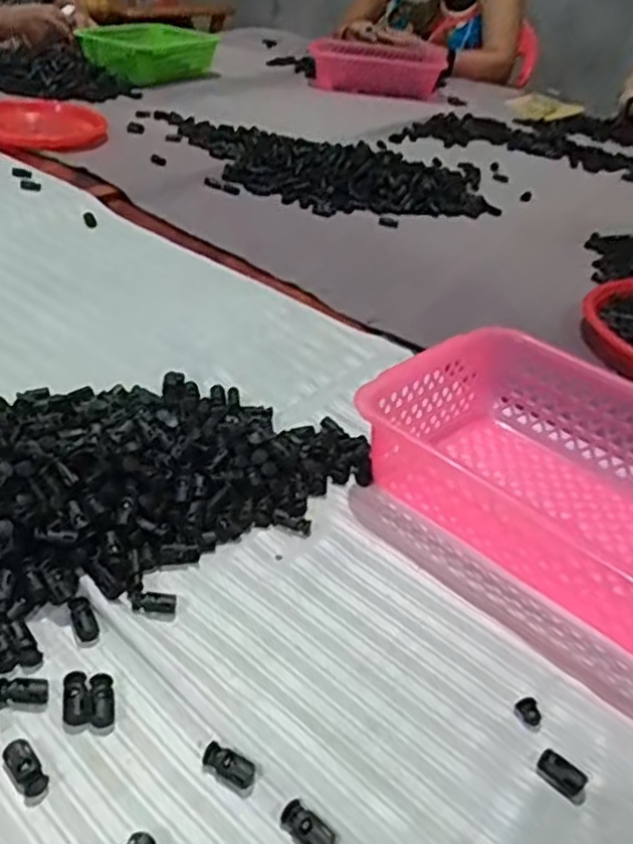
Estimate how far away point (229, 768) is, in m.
0.374
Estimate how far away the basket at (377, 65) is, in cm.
135.0
